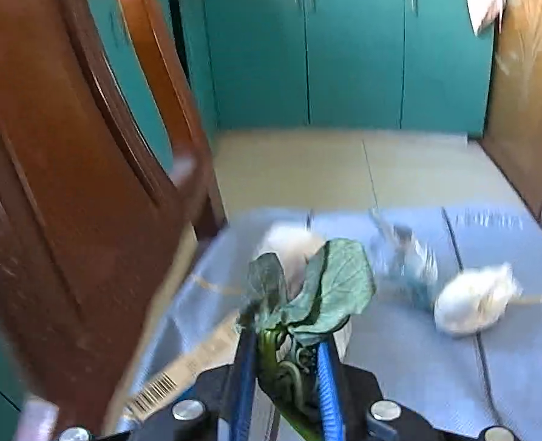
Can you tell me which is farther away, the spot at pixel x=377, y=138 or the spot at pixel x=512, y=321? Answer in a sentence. I'd go with the spot at pixel x=377, y=138.
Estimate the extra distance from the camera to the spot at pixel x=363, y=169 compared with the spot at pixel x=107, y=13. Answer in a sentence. It's 0.7 m farther away.
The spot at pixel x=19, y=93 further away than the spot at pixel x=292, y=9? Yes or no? no
